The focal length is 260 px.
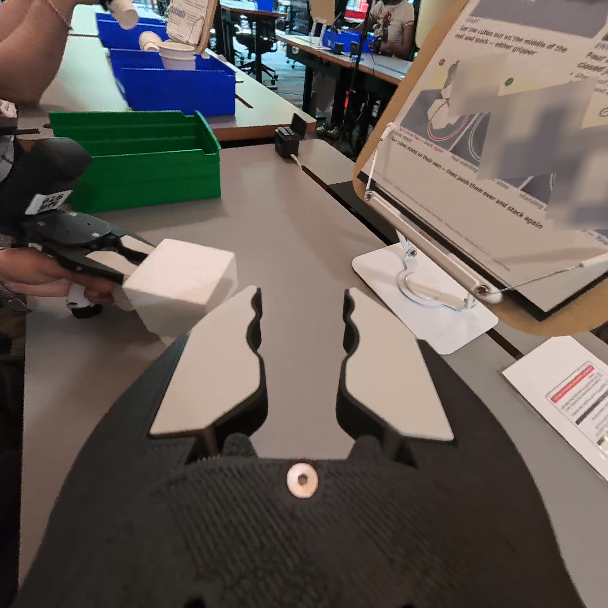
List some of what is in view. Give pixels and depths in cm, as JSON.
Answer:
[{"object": "white foam cube", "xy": [184, 276], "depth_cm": 19.4}, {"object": "green bin", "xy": [138, 158], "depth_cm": 43.7}, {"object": "printed sheet", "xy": [460, 131], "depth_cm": 27.9}, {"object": "paper sheet", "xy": [566, 395], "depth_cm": 35.3}]

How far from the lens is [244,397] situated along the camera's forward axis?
7.1 cm

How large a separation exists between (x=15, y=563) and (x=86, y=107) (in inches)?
36.72

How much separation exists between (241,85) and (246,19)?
4239 mm

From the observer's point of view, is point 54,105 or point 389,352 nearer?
point 389,352

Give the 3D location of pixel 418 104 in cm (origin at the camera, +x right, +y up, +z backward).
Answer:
(14.0, 24.5, -31.3)

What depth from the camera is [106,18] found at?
3.342ft

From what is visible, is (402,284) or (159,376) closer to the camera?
(159,376)

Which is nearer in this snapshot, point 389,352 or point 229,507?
point 229,507

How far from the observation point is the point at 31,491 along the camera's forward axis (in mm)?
231

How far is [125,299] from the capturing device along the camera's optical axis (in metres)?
0.297

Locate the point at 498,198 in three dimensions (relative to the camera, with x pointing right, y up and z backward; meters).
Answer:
(0.194, 0.105, -0.255)

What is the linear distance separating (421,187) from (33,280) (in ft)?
1.471

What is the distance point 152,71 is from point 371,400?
0.885m

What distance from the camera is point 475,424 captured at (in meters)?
0.065

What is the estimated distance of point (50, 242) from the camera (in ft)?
0.835

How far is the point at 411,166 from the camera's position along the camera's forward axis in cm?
31.8

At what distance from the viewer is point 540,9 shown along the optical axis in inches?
9.22
